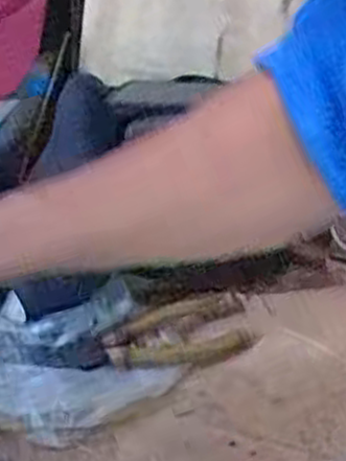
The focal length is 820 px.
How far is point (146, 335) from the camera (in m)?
0.611
